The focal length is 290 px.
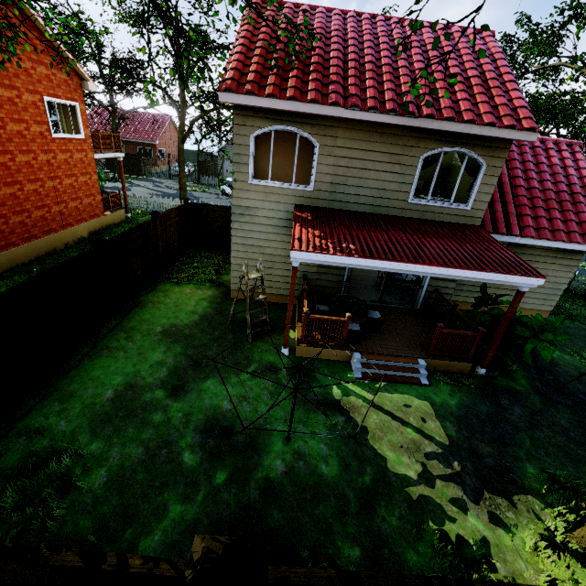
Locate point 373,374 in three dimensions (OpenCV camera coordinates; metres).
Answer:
(2.15, 2.20, 7.88)

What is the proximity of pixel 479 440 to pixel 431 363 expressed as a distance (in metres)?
2.28

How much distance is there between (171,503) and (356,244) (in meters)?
6.29

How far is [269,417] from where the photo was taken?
6.32m

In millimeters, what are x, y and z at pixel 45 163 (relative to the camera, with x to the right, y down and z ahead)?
(-9899, -5178, 11711)

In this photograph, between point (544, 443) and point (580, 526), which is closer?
point (580, 526)

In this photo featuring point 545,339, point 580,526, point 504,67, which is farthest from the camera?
point 504,67

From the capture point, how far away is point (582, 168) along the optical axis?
11.4m

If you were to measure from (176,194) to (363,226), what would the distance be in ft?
82.4

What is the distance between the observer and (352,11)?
1012 centimetres

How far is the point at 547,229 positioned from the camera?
10.3 meters

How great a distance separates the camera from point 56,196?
12.4 metres

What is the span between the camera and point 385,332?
361 inches

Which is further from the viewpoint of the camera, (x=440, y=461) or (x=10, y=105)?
(x=10, y=105)

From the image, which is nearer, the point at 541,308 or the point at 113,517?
the point at 113,517

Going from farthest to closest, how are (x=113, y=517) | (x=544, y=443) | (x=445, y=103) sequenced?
(x=445, y=103) > (x=544, y=443) > (x=113, y=517)

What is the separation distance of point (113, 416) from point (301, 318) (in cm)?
534

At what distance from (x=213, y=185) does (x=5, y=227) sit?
26601mm

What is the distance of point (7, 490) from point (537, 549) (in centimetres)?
837

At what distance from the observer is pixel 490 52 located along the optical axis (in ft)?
31.3

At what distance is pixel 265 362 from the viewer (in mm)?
7895

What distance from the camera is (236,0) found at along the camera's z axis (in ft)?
23.1

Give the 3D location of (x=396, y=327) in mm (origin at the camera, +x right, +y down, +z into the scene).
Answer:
(3383, 1118, 9539)
